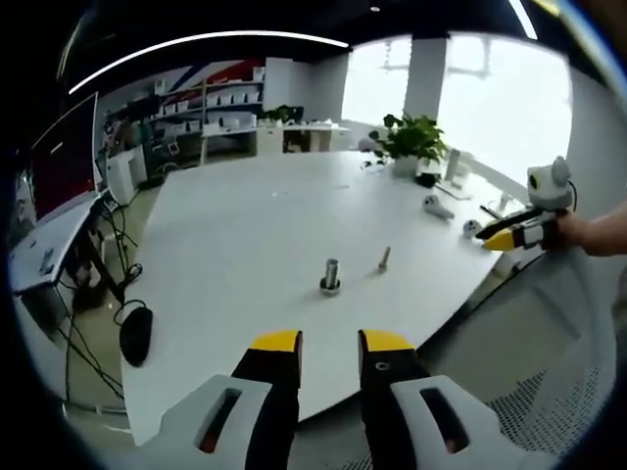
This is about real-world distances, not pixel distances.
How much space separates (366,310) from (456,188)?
101.7cm

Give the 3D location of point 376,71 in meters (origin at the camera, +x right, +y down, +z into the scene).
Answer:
(0.889, -3.057, 2.809)

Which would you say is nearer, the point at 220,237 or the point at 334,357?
the point at 334,357

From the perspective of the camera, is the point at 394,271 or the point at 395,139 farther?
the point at 395,139

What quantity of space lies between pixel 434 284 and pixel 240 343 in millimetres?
375

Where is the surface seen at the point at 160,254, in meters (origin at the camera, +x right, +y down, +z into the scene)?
(-0.393, 0.035, 0.369)

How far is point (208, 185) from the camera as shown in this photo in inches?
27.81

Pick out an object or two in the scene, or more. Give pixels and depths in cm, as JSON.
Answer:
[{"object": "thinner threaded stud", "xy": [384, 259], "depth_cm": 38.9}, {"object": "white table", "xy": [245, 245], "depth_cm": 43.3}, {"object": "potted plant", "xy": [411, 142], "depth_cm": 88.4}]

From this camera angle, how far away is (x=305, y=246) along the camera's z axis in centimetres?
45.0

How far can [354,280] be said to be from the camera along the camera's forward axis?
1.248 feet

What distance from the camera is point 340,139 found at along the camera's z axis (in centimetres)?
321.1

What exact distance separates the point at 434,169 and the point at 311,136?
278.7 centimetres

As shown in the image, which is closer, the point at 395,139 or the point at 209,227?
the point at 209,227

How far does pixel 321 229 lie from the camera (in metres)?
0.511

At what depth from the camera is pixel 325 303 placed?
0.332 m

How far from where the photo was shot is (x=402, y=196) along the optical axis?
2.522ft

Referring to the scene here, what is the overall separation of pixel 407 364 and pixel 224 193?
0.732m

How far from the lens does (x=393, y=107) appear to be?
9.435 ft
